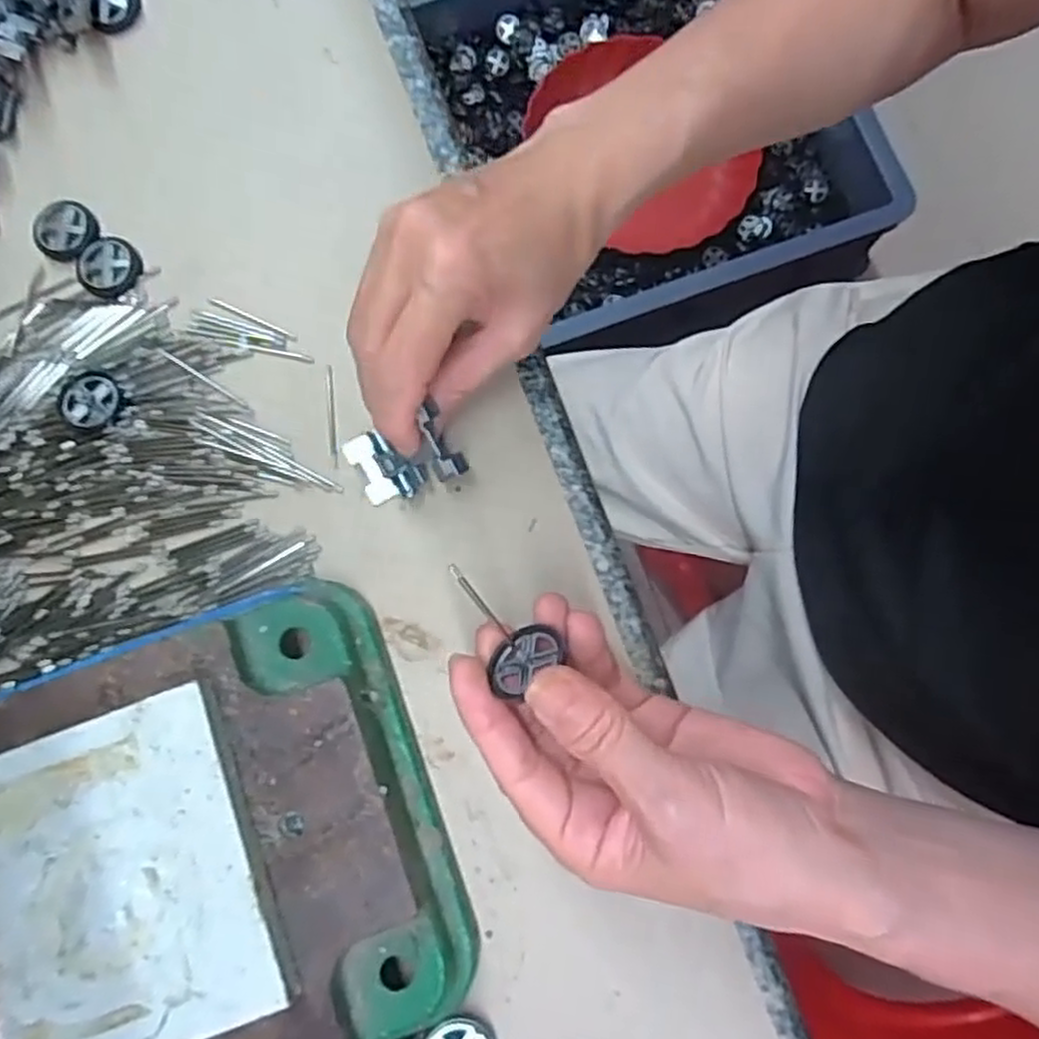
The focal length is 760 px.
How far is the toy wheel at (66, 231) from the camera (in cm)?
34.2
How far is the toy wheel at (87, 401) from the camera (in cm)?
32.3
